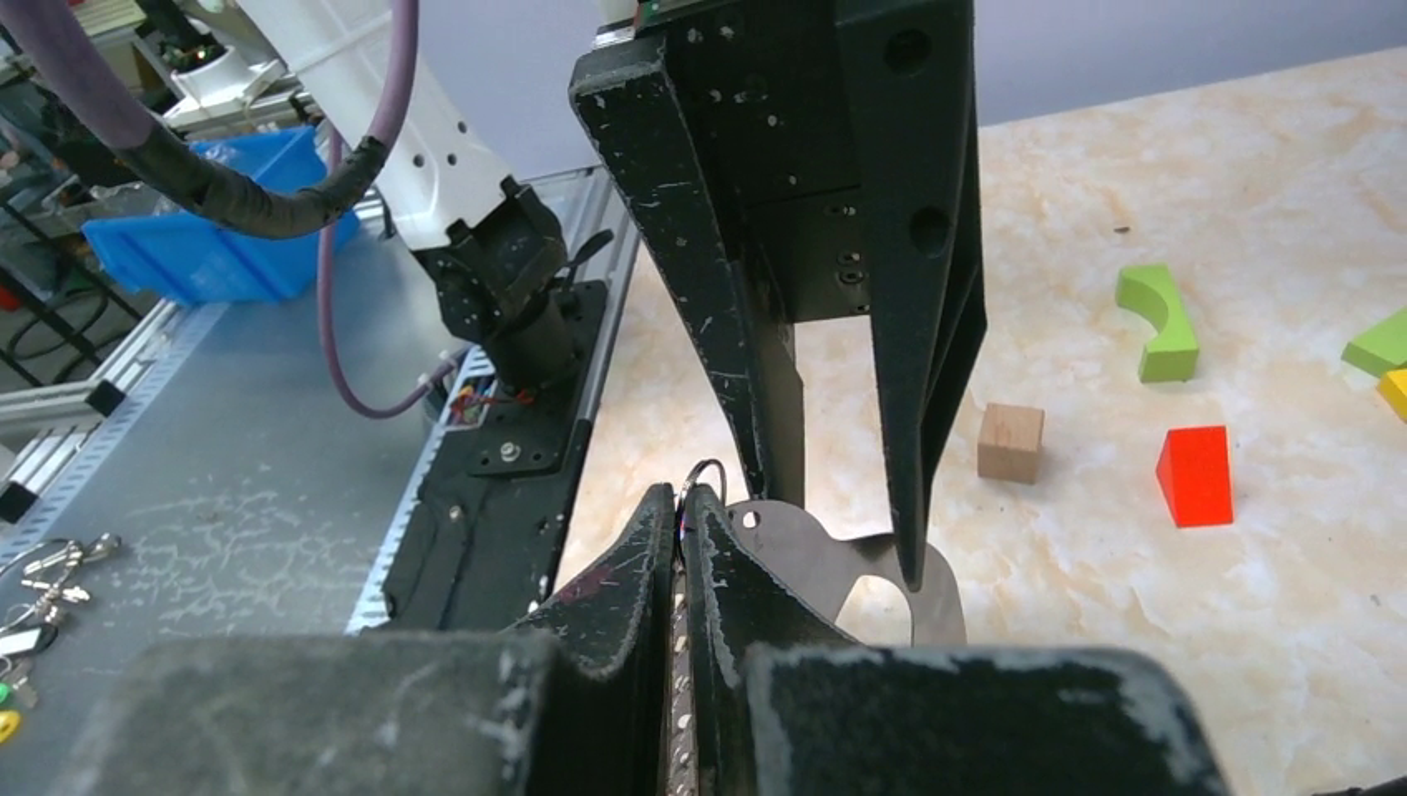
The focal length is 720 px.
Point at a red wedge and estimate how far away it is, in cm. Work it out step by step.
Position in the image: (1195, 476)
Opposite edges: (1189, 428), (1198, 526)
Span in the image = √((1198 − 1189)² + (526 − 428)²) = 98 px
Actual span ≈ 4.9 cm
Depth = focal length × actual span / span in the image = 720 × 4.9 / 98 = 36.0 cm
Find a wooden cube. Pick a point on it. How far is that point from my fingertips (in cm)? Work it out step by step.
Where the fingertips would meet: at (684, 502), depth ≈ 14.9 cm
Wooden cube: at (1009, 443), depth ≈ 37.4 cm
Ahead = object depth − fingertip depth = 37.4 − 14.9 = 22.5 cm
Right of the fingertips ≈ 16.3 cm
Down from the fingertips ≈ 0.1 cm
Straight-line distance = √(ahead² + right² + down²) = √(22.5² + 16.3² + 0.1²) = 27.8 cm
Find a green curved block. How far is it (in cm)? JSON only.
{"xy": [1157, 324], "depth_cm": 43.1}
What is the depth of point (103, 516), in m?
0.58
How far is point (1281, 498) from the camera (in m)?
0.35
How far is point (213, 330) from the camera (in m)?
0.75
